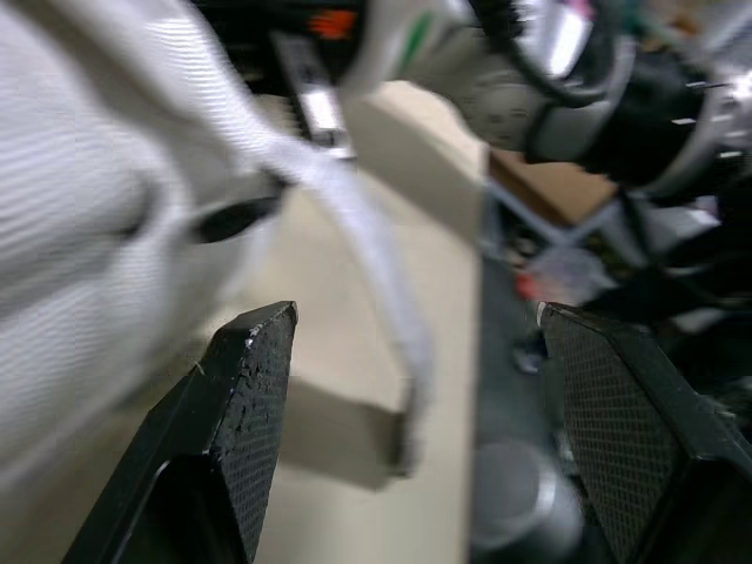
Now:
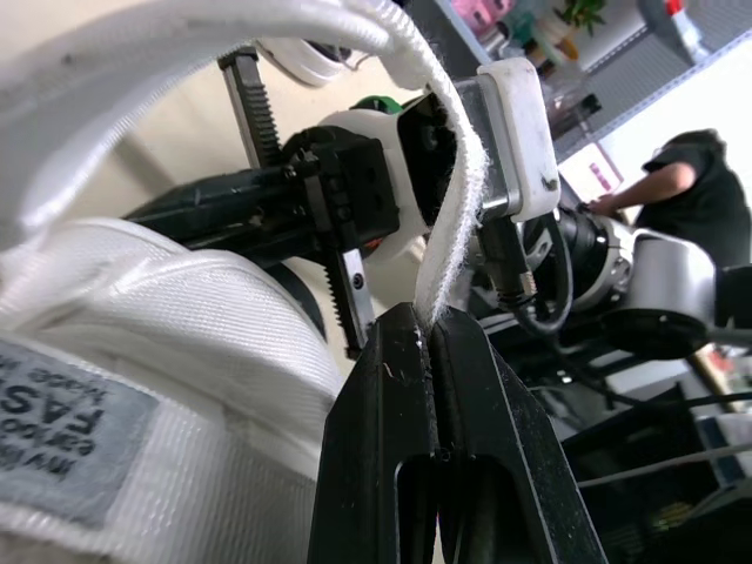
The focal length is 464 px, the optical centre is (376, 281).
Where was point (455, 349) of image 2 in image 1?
on the gripper
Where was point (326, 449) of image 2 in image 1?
on the gripper
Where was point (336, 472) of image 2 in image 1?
on the gripper
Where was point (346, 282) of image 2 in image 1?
[291, 80]
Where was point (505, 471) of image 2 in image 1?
on the gripper
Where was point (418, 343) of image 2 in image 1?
on the gripper
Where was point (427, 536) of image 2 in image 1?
on the gripper
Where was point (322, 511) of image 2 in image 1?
on the gripper
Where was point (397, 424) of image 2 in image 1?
on the gripper
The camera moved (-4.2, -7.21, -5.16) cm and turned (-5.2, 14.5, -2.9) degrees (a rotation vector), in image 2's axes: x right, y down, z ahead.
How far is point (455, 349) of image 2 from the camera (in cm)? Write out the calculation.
Same point in image 1: it moves with the camera, so can't triangulate
Depth by eye ~ 7.3 cm
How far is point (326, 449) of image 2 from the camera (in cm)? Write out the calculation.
Same point in image 1: it moves with the camera, so can't triangulate
Depth by eye ~ 6.0 cm
